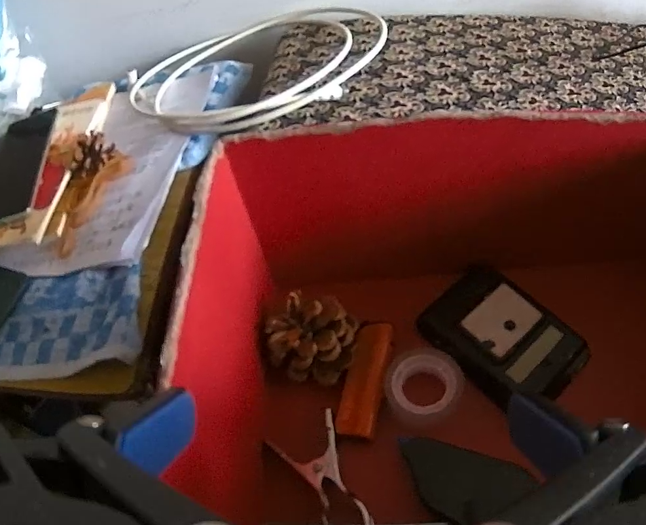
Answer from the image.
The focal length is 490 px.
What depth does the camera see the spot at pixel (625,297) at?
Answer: Approximately 27.8cm
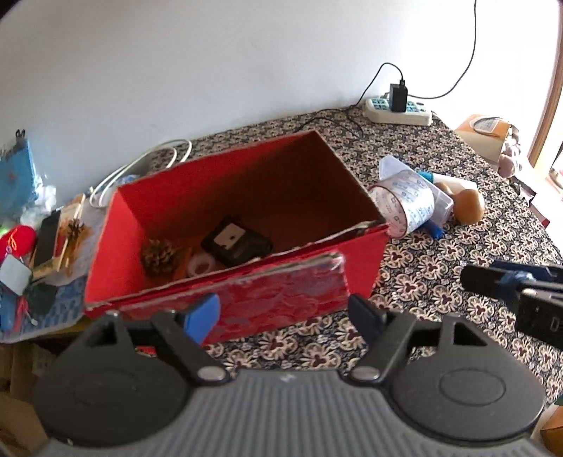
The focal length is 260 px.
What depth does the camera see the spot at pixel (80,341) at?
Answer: Approximately 6.0cm
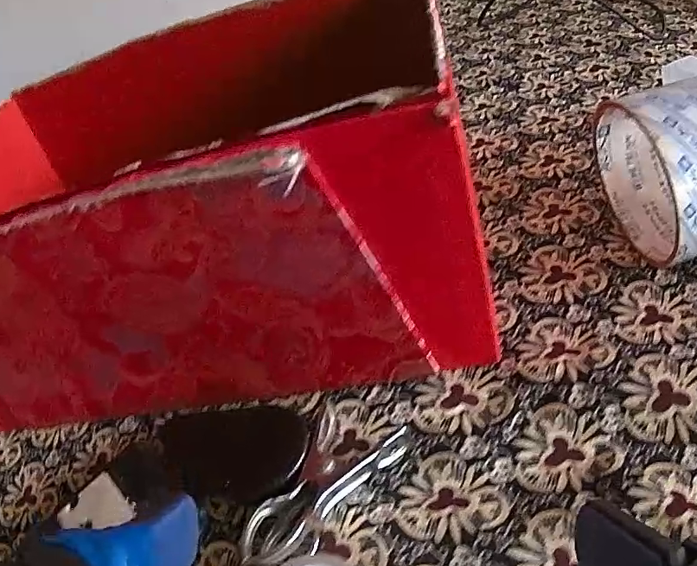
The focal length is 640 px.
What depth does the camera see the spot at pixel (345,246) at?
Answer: Approximately 23.5cm
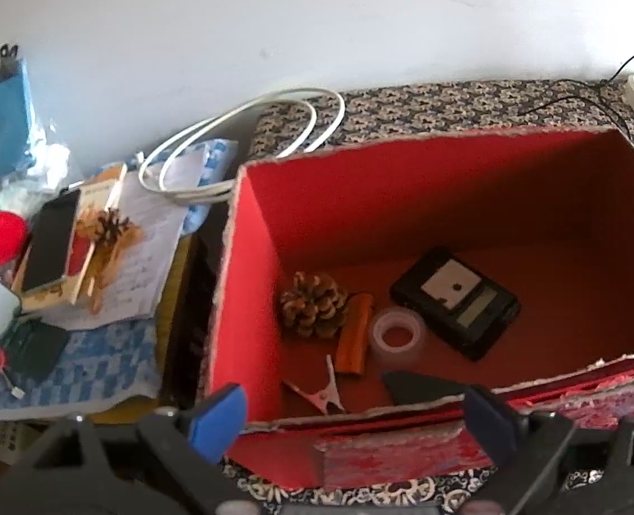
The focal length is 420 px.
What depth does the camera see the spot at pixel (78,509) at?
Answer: Approximately 5.2cm
